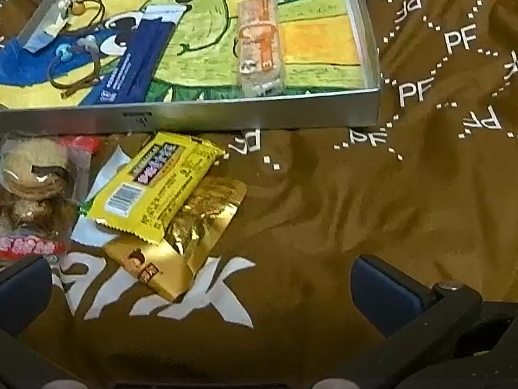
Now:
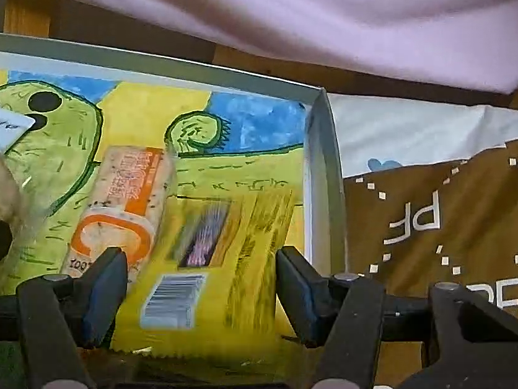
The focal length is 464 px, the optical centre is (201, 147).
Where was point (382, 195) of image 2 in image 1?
[390, 0]
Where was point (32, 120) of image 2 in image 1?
[184, 7]
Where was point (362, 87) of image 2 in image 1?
out of view
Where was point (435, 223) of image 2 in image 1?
[418, 4]
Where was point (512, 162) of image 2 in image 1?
out of view
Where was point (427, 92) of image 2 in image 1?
out of view
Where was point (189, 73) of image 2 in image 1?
out of view
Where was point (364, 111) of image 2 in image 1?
out of view
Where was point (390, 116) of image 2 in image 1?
out of view
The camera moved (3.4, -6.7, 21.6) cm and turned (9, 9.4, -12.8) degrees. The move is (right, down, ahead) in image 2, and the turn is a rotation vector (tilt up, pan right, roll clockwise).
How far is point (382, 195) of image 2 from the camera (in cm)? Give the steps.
Match in image 1: (390, 0)
Lens distortion: too large to triangulate
Estimated depth ≈ 24.7 cm
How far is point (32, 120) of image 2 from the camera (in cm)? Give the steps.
Match in image 1: (184, 7)
Lens distortion: too large to triangulate
Estimated depth ≈ 28.3 cm
